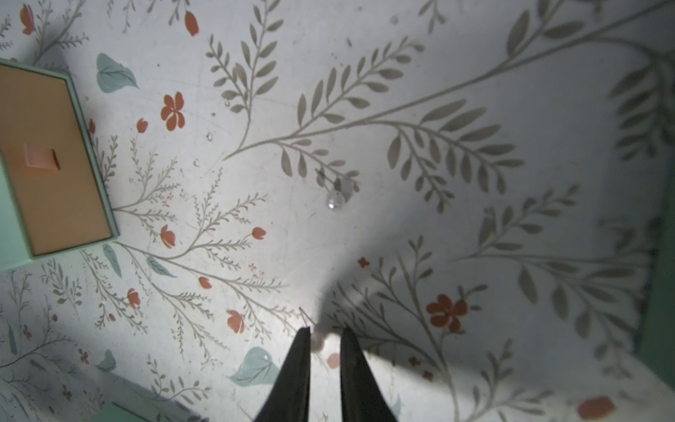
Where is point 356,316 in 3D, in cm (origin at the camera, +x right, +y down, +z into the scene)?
(1.2, 4.1, 9.6)

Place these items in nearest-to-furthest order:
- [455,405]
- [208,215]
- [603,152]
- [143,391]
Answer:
[603,152] < [455,405] < [208,215] < [143,391]

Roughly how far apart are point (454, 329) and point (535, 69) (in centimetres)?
7.9

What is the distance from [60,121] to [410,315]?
0.644 ft

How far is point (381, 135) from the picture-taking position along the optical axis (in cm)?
8.2

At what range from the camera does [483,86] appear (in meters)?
0.071

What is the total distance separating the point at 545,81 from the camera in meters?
0.066

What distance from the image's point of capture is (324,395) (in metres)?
0.107

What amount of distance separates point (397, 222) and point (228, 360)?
0.112 metres

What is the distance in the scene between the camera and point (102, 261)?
5.94 inches

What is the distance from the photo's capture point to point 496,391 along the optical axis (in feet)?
0.268

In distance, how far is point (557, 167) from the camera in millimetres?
68

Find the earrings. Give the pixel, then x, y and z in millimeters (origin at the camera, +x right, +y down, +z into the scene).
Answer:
[317,341], at (-4, 55, 104)

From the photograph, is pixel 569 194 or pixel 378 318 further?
pixel 378 318

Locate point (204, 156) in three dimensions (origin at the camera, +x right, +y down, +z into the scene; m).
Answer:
(-0.057, -0.022, 0.111)

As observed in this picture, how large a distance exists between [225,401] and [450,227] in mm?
144

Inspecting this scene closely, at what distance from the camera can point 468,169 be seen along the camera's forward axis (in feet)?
0.246
